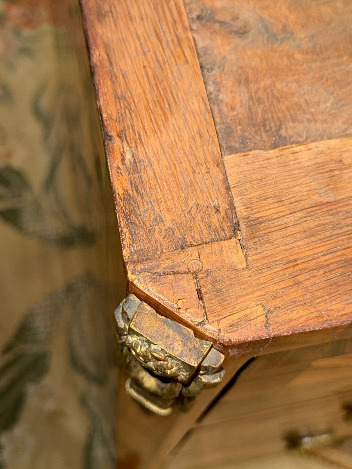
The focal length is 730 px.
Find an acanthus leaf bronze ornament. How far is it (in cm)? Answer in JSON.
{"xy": [162, 358], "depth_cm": 30.6}
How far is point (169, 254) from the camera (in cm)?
31.4
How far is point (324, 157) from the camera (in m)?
0.333
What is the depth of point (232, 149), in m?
0.333
